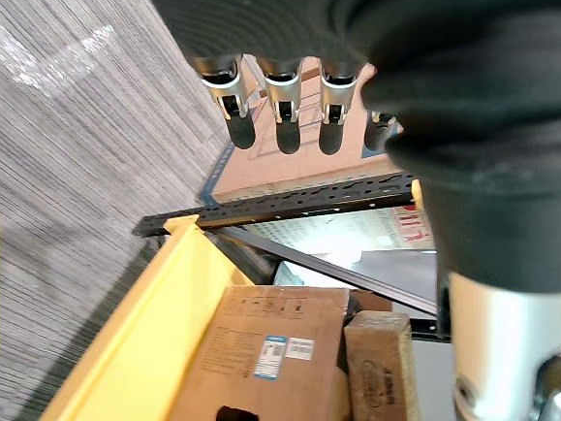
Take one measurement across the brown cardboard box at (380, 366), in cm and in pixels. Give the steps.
Actual size ≈ 8.5 cm
Opposite edges: (349, 370), (412, 363)
Size in pixels = √((412 - 349)² + (370 - 363)²) = 63 px
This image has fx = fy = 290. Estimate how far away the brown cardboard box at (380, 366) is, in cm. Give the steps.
Depth = focal length · actual size / size in pixels = 290 · 8.5 / 63 = 39.1 cm
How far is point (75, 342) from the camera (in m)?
0.517
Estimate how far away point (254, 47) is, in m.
0.081
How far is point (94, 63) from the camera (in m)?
0.625
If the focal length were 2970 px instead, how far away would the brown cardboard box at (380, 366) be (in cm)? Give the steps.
Depth = focal length · actual size / size in pixels = 2970 · 8.5 / 63 = 400.7 cm
